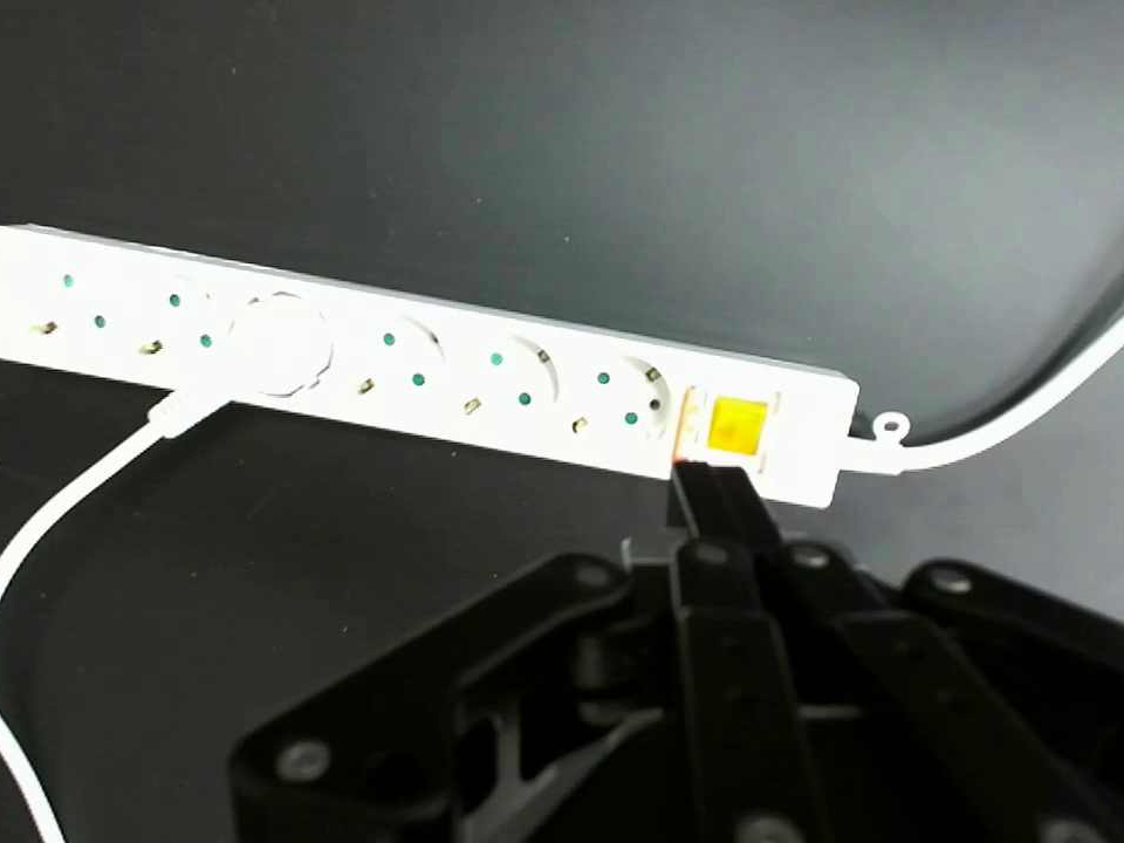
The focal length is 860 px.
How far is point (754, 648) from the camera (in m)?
0.098
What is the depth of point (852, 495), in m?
0.362
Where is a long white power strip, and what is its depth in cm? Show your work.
Position in the image: (457, 372)
Edges: (401, 431), (426, 297)
Apparent size = √((426 - 401)² + (431 - 297)²) = 136 px
True size ≈ 5.4 cm
Depth = focal length · true size / apparent size = 860 · 5.4 / 136 = 34.1 cm
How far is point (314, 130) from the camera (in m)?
0.342
